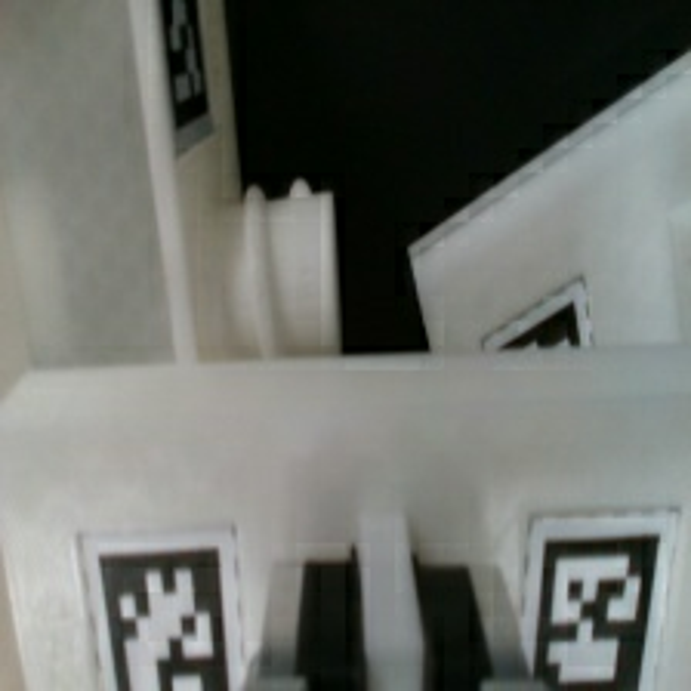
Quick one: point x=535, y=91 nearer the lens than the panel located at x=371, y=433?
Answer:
no
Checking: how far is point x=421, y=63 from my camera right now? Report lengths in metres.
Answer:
0.118 m
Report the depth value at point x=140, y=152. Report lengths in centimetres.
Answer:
12.2 cm
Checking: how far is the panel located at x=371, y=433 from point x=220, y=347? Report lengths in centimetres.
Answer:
3.3 cm
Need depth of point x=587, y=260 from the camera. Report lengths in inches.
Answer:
4.6 in
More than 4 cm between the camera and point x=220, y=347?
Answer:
yes
